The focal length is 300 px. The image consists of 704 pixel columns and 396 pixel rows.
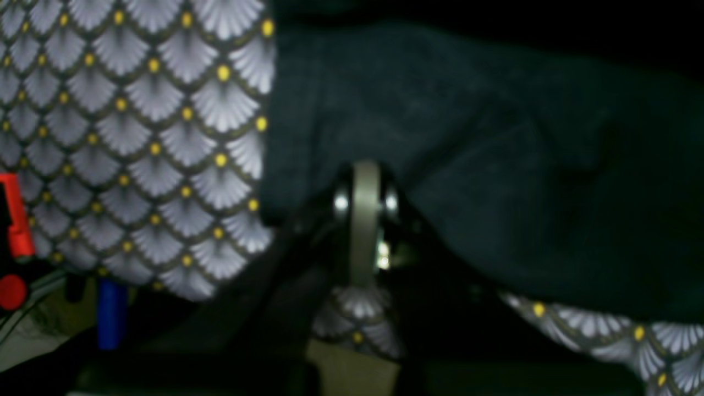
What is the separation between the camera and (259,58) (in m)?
0.131

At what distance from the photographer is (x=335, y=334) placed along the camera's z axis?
155 millimetres

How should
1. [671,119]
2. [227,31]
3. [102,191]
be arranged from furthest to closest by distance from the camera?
[102,191] → [227,31] → [671,119]

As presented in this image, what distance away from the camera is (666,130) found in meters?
0.102

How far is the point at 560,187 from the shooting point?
115 mm

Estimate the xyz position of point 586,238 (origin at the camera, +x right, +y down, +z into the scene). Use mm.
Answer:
(90, 15, 117)

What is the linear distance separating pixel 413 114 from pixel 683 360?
0.149 m

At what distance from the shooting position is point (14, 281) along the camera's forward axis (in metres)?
0.187

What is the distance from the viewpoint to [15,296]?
19.0 cm

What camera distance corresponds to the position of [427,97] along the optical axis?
4.64 inches

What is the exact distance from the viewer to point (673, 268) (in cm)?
11.2

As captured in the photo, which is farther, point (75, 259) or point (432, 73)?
point (75, 259)

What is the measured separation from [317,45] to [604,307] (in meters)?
0.160

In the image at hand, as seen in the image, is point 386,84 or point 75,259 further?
point 75,259

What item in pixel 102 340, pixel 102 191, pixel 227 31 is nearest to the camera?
pixel 227 31

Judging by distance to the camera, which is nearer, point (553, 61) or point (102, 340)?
point (553, 61)

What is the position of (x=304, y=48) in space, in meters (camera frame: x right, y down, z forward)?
(-0.022, -0.064, 0.126)

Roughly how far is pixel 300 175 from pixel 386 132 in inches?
1.75

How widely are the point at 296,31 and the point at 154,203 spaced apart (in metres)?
0.117

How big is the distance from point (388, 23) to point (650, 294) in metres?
0.148

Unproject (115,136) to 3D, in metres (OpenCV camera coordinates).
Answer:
(-0.129, -0.034, 0.157)

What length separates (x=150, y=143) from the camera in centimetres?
15.3
